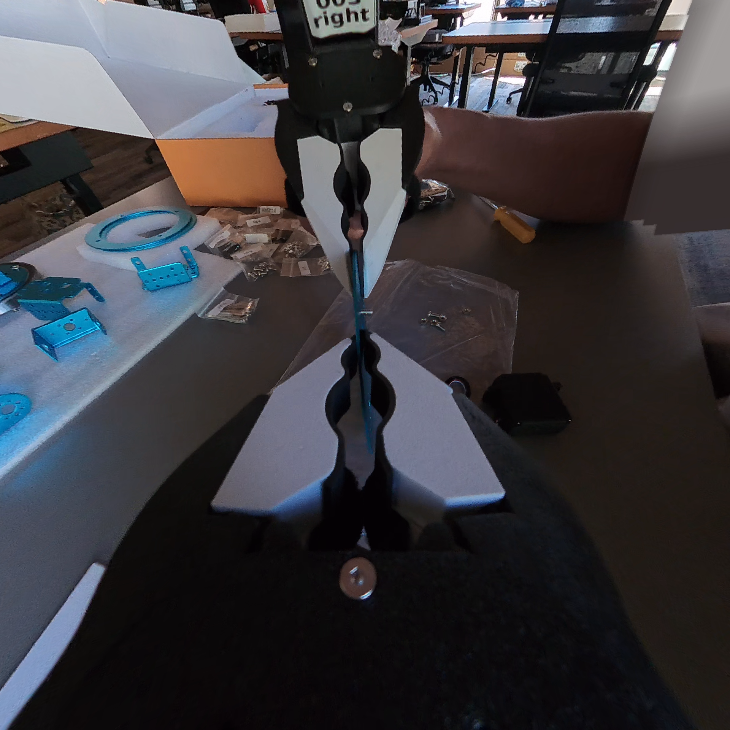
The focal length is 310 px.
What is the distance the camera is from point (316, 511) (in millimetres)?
70

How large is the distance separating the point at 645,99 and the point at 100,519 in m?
5.485

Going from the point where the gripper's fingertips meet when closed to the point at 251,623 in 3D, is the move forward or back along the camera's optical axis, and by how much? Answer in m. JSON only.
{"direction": "back", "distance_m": 0.108}

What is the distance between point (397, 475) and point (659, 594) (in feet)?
0.632

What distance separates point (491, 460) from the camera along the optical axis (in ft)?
0.244

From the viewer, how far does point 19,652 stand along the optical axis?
0.503 ft

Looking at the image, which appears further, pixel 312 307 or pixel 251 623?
pixel 312 307

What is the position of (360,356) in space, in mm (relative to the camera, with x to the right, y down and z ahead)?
(-2, -4, 136)

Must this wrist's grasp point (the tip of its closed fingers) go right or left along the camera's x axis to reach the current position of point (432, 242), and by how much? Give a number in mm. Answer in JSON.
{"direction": "right", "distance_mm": 82}

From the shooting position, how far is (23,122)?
2.575ft

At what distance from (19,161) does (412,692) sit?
138.1 centimetres

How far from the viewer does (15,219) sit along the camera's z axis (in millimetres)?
2058

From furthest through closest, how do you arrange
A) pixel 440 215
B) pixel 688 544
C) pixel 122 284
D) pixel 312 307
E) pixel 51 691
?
1. pixel 440 215
2. pixel 122 284
3. pixel 312 307
4. pixel 688 544
5. pixel 51 691

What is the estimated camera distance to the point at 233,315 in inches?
11.78

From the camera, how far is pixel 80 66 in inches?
13.83

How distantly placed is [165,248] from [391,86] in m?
0.302

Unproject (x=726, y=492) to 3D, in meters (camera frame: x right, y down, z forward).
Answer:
(0.221, 0.078, 0.187)

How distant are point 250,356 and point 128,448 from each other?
0.356 feet

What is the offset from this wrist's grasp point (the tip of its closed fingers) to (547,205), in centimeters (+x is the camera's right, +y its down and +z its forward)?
(20.6, -16.6, 19.3)

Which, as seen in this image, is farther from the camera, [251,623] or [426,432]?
[426,432]

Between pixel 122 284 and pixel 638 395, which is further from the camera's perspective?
pixel 122 284

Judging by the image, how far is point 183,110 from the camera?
480 millimetres

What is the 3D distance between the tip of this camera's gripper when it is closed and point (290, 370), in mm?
125

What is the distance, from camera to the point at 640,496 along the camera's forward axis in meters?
0.188

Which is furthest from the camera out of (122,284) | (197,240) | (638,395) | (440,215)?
(440,215)

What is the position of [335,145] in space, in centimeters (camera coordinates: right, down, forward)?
(-1.8, -13.1, 18.2)

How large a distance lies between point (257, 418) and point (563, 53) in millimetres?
2386
